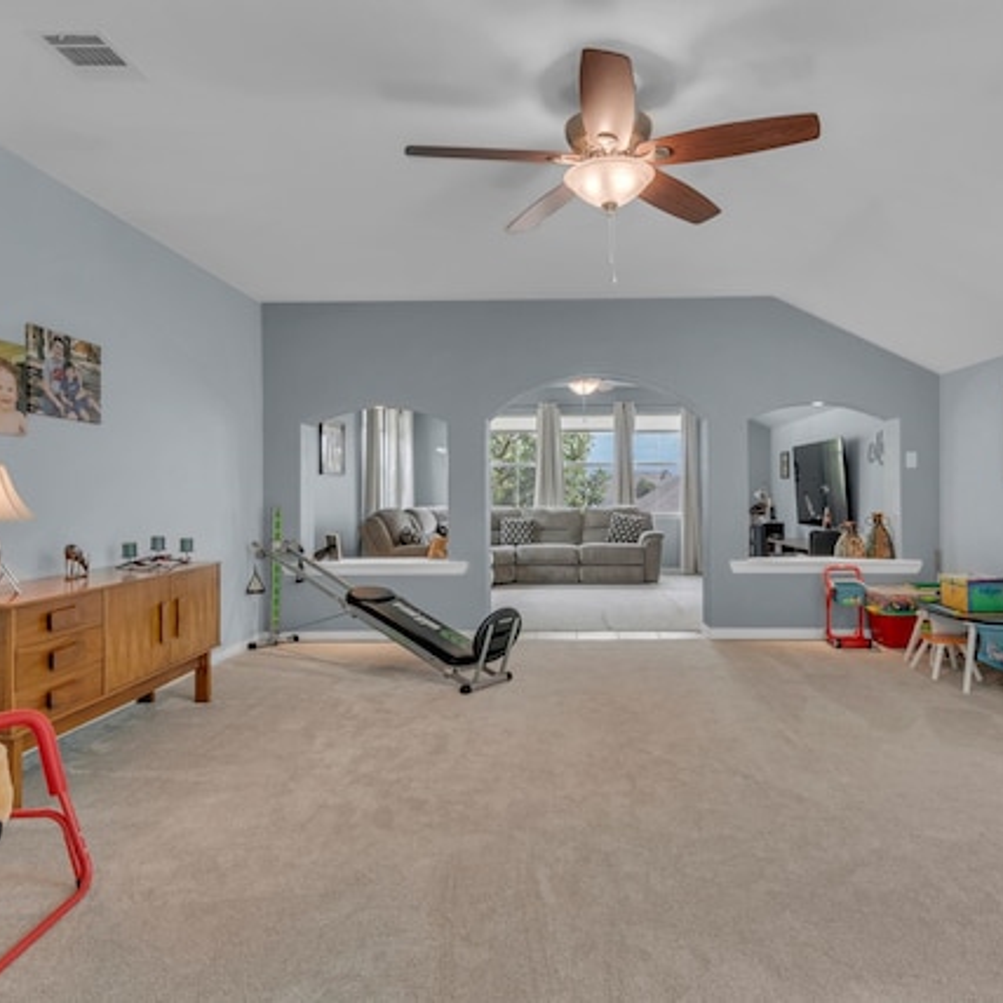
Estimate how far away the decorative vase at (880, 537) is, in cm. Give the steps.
Edges: (880, 511), (879, 559)
True size ~ 39.5 cm
Apparent size = sqrt((880 - 879)**2 + (559 - 511)**2) = 48 px
Focal length ~ 720 px
Distance = focal length * true size / apparent size = 720 * 39.5 / 48 = 592.5 cm
